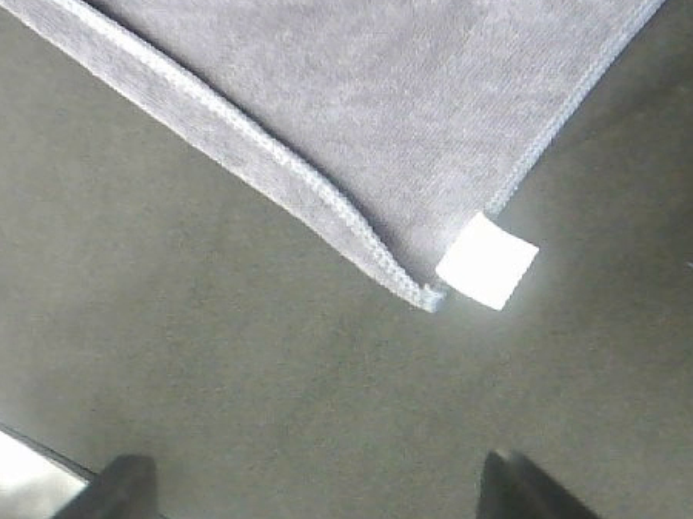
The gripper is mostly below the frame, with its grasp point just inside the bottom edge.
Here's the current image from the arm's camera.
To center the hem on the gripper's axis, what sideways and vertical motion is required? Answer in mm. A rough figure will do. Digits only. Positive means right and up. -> -1, 18
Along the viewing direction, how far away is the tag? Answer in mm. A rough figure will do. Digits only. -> 267
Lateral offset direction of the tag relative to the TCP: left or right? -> right
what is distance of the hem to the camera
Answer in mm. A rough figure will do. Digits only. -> 273
